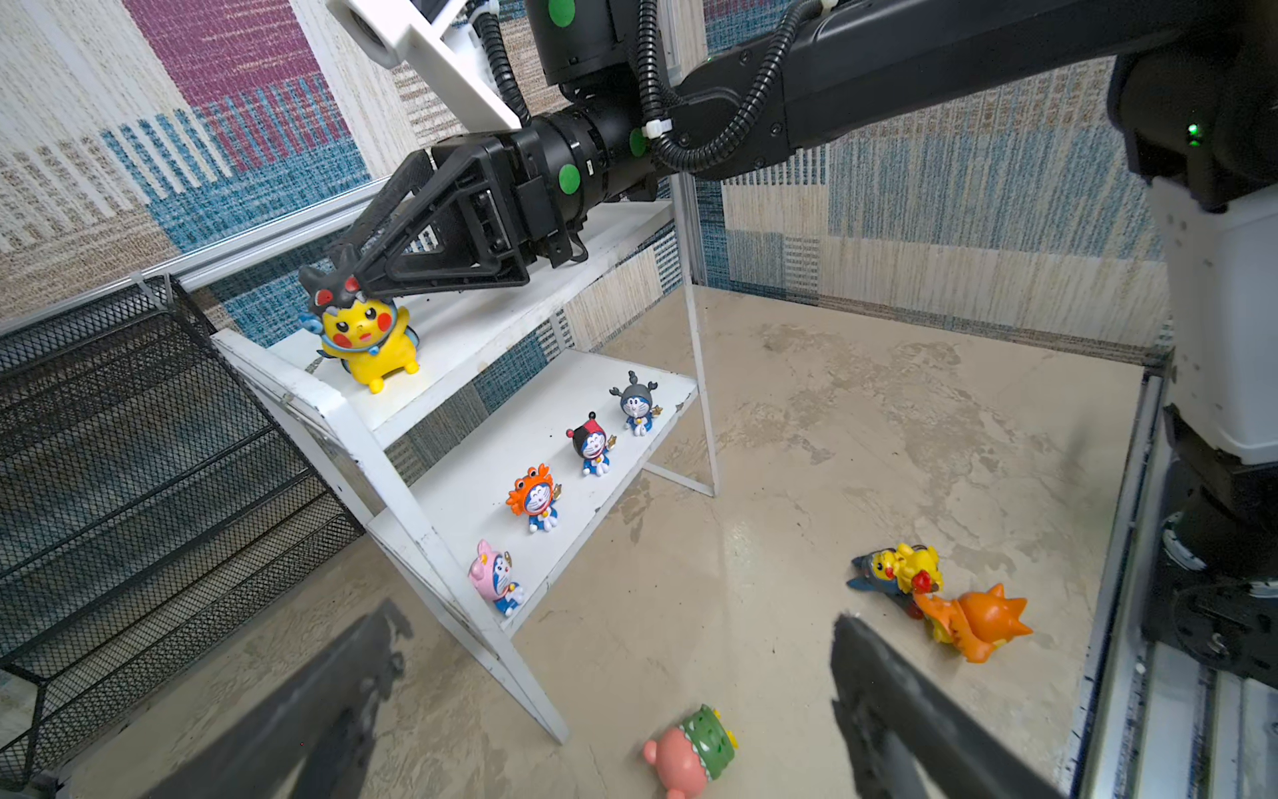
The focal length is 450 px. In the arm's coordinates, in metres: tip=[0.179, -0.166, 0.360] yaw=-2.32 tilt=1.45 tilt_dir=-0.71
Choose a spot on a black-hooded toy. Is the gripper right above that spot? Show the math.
Black-hooded toy: pixel (364, 331)
Going straight down, the gripper lands: below the image
Error right in the image: about -0.119 m
Error up in the image: about 0.149 m
Image right, in the arm's axes = (cos(yaw), sin(yaw)) = (cos(-2.32), sin(-2.32)) = (-0.681, -0.732)
Image up, in the arm's axes = (-sin(yaw), cos(yaw)) = (0.732, -0.681)
Move = error right * image right + error up * image up = -0.119 * (-0.681, -0.732) + 0.149 * (0.732, -0.681) = (0.190, -0.014) m
Goal = tip + move = (0.179, -0.166) + (0.190, -0.014) = (0.369, -0.180) m
Distance to move = sqrt(0.190^2 + (-0.014)^2) = 0.191 m
Lined up (within 0.02 m)? 0.191 >= 0.02, so no
